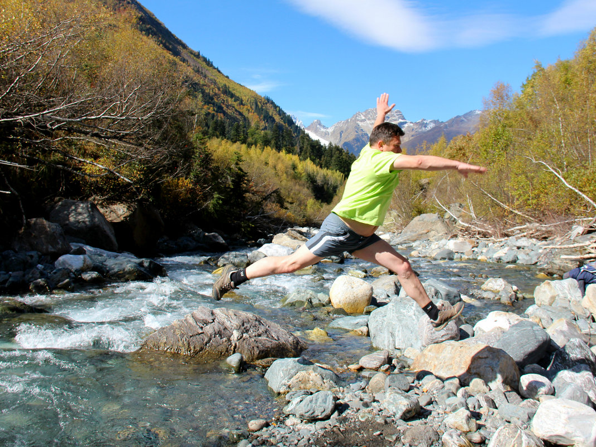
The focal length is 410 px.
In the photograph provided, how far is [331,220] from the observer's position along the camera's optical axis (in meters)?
4.10

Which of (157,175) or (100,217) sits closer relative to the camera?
(100,217)

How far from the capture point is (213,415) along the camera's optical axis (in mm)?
3907

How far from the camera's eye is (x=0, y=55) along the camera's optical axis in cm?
962

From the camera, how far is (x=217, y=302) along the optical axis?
9.56 m

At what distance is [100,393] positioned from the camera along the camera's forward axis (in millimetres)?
4387

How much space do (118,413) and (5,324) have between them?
432 cm

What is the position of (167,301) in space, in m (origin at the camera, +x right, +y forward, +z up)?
(-2.86, 8.94, -1.71)

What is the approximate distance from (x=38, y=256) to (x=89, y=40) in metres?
15.7

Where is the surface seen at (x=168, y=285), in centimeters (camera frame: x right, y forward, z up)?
(-336, 1065, -162)

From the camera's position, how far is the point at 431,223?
28.8m

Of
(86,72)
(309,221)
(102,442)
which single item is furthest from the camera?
(309,221)

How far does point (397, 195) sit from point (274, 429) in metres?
34.3

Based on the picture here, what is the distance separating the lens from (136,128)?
17.6 metres

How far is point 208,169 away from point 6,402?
22609mm

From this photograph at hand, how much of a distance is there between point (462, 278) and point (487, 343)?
313 inches

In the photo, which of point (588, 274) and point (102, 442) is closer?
point (102, 442)

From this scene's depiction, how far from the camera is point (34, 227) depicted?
11710 mm

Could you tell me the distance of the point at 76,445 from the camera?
11.1 feet

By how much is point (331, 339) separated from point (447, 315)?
2408 millimetres

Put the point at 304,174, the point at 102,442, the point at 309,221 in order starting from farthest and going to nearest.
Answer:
the point at 304,174
the point at 309,221
the point at 102,442

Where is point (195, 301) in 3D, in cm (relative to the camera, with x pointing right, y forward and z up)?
(-231, 916, -175)

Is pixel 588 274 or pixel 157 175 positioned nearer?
pixel 588 274
